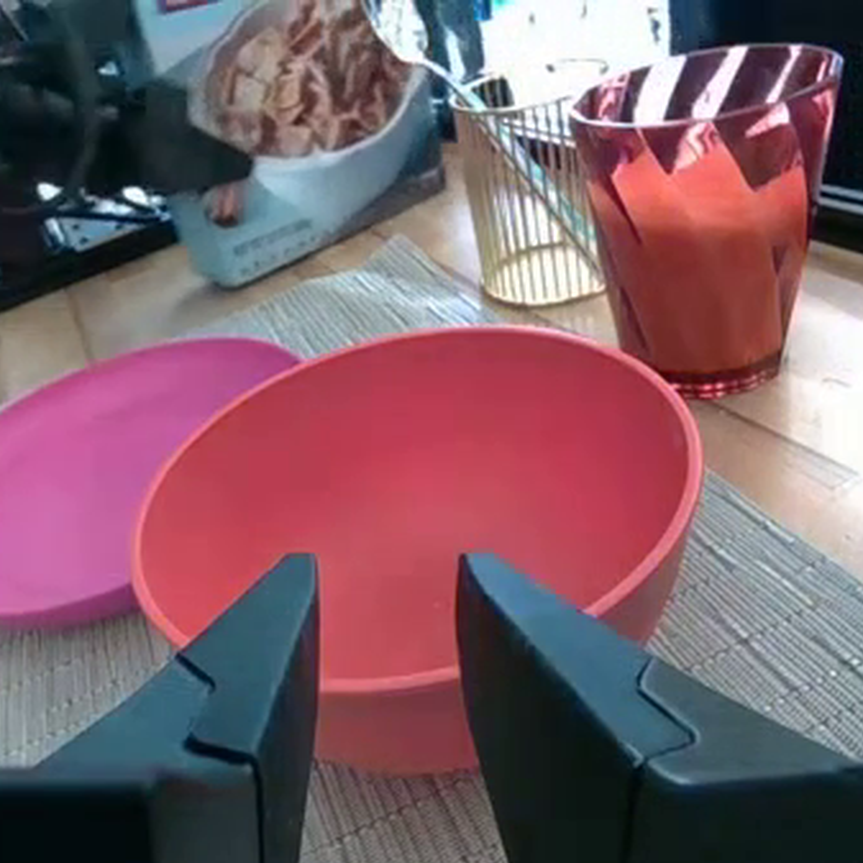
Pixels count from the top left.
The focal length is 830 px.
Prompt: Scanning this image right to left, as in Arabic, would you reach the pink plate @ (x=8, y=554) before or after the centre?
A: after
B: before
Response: A

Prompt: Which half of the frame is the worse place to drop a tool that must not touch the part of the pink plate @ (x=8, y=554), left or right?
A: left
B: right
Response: A

